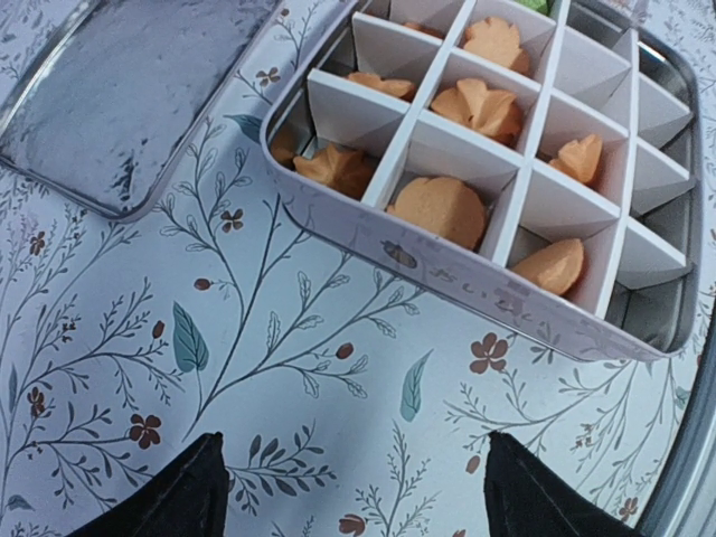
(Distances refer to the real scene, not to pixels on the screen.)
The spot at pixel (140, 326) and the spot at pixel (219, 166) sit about 88 millimetres from each other.
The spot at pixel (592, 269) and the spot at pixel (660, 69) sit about 155 millimetres from each other.
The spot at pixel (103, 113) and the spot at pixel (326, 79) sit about 153 millimetres from each other.
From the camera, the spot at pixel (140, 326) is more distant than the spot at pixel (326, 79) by 27 millimetres.
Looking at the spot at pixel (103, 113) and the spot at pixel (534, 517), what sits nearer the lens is the spot at pixel (534, 517).
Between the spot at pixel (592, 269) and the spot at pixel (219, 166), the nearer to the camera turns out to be the spot at pixel (592, 269).
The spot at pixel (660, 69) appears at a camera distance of 158 millimetres.
